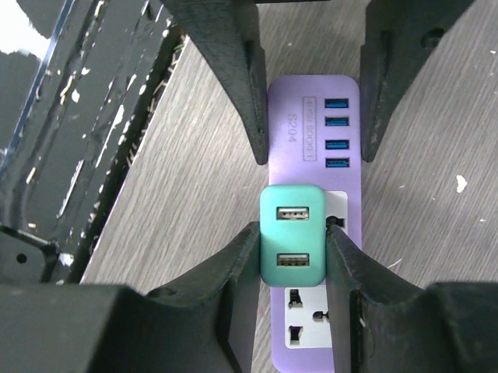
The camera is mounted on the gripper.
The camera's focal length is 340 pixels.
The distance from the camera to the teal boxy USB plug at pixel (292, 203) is 12.9 centimeters.
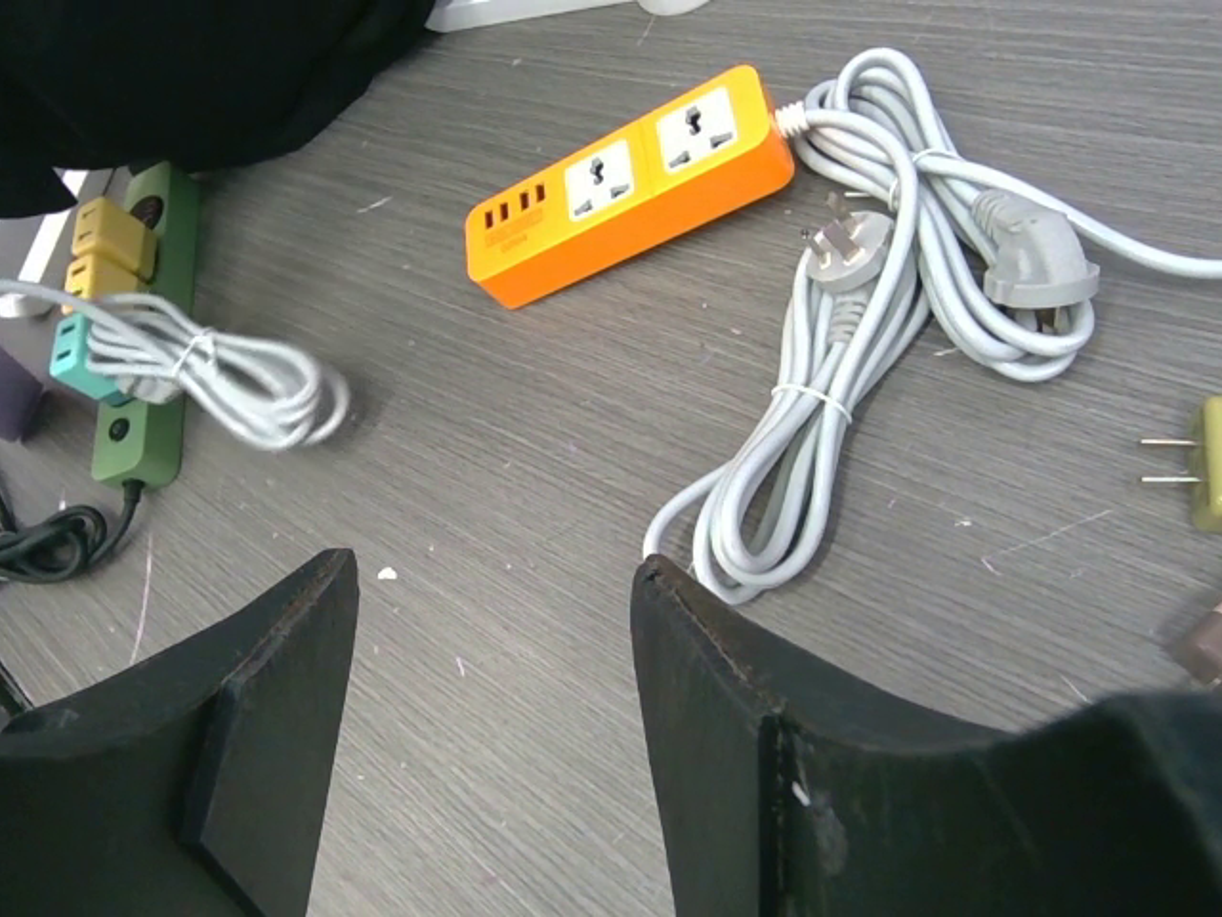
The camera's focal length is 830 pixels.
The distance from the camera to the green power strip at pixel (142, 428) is 49.7 centimeters.
